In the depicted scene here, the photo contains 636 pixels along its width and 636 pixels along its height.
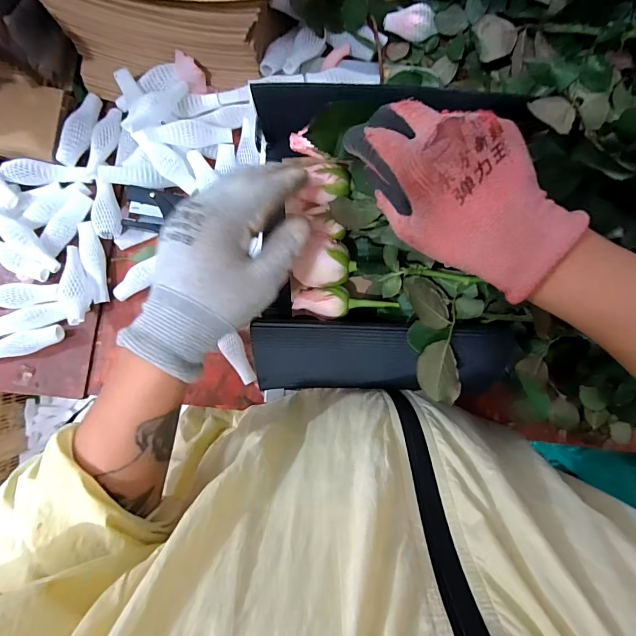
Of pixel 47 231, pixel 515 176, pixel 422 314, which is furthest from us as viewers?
pixel 47 231

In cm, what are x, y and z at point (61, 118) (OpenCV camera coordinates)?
(-29.1, -22.9, 45.5)

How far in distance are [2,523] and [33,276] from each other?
0.294 m

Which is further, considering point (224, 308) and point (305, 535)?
point (224, 308)

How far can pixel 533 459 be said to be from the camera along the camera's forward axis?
0.270 metres

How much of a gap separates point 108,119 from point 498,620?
56.8cm

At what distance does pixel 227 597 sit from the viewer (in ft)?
0.565

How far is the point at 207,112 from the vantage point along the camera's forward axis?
46.6cm

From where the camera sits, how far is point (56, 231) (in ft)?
1.485

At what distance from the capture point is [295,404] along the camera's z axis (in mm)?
353

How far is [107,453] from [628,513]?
0.309 m

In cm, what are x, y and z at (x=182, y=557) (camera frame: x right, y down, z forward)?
(-6.2, 11.0, 18.7)

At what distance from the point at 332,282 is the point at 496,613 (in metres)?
0.222

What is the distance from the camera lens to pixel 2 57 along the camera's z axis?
1.319 ft

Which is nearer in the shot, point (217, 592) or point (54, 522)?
point (217, 592)

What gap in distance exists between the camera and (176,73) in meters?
0.443

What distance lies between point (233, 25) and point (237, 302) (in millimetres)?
320

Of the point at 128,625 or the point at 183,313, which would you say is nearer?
the point at 128,625

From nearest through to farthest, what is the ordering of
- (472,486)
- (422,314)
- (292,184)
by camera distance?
(472,486)
(292,184)
(422,314)

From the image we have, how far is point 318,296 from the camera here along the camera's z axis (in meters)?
0.318

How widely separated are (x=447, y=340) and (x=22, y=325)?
0.450 meters

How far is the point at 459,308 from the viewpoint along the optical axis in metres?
0.311

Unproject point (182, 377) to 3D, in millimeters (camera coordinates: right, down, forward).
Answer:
(-79, 35, 237)
